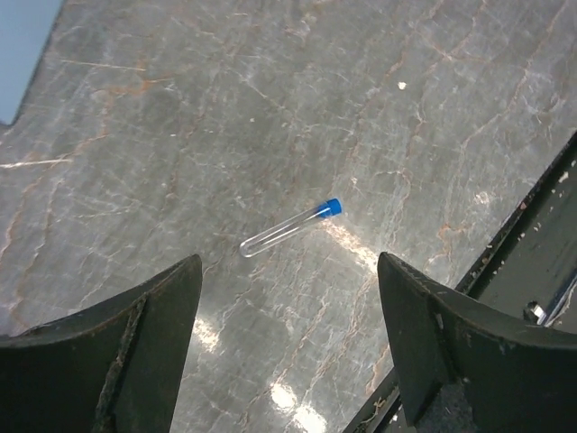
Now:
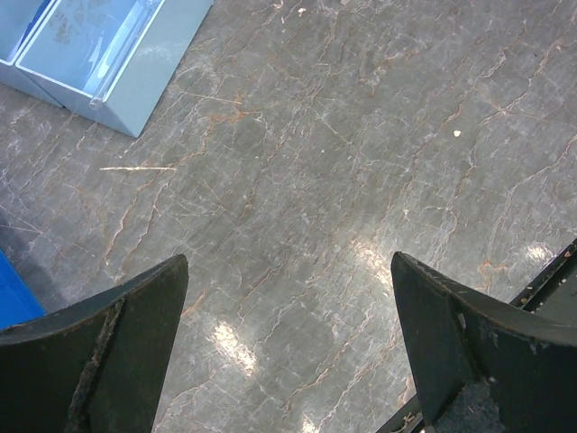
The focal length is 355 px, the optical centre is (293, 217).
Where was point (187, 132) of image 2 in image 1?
[80, 111]
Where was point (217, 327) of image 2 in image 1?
hidden
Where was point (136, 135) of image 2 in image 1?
[9, 122]
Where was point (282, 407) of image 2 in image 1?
[240, 420]
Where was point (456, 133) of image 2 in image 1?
[401, 86]
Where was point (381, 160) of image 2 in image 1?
[321, 124]
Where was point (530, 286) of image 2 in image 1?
[490, 245]
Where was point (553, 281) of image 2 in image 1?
[512, 237]
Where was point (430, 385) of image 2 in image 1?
on the gripper
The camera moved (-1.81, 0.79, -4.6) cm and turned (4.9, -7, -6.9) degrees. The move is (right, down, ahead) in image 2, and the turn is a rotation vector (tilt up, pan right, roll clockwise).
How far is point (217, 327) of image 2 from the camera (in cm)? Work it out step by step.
Match in image 1: hidden, so can't triangulate
Depth ≈ 30.3 cm
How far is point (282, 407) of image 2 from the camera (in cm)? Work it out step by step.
Match in image 1: (240, 420)
Lens distortion: small
With the camera's turn undone = (240, 420) rotated by (-4.9, 7, 6.9) degrees = (255, 453)
Parallax in y = 453 - 407 = 46 px
Pixels from centre = 453 - 217 = 236 px
Depth = (focal length * move down - pixels from centre * move ahead) / parallax = (355 * 0.79 - 236 * (-4.6)) / 46 = (280.45 - (-1085.6)) / 46 = 1366.05 / 46 = 29.7 cm
